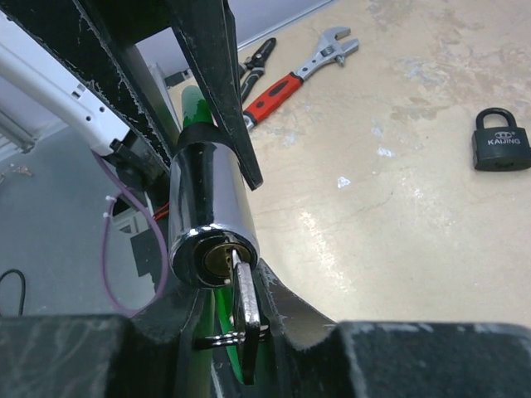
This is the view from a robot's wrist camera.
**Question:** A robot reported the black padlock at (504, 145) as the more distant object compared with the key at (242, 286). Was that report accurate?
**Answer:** yes

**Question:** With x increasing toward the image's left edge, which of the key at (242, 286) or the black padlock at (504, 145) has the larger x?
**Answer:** the key

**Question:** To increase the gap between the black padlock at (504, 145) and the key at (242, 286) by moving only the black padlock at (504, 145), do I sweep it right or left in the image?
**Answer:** right

